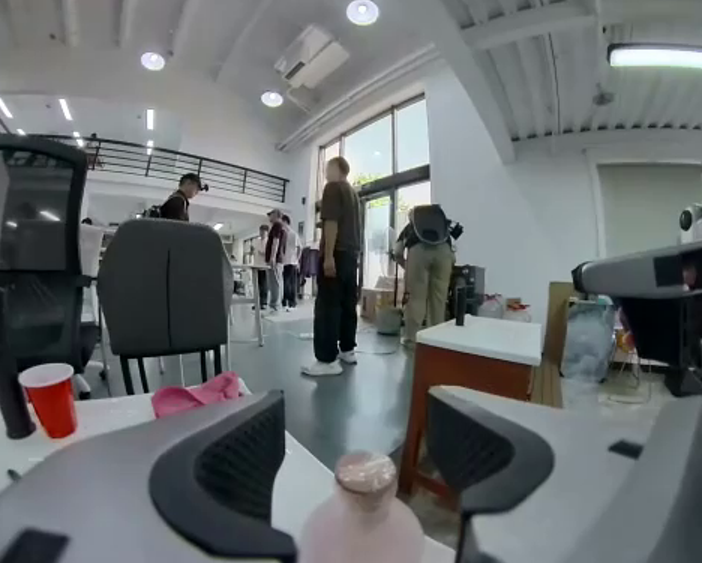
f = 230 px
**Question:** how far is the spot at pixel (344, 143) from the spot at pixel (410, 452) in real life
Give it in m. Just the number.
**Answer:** 6.55

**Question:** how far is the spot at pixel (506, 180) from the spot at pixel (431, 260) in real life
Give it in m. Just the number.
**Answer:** 2.06

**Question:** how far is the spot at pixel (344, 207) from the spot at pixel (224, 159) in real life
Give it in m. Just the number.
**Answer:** 5.57

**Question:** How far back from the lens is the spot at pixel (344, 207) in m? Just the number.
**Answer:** 1.46

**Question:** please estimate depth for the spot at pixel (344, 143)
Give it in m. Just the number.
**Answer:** 5.57

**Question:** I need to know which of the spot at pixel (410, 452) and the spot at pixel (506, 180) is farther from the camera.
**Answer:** spot at pixel (506, 180)

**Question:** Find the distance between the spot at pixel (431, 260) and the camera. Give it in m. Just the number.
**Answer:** 1.99

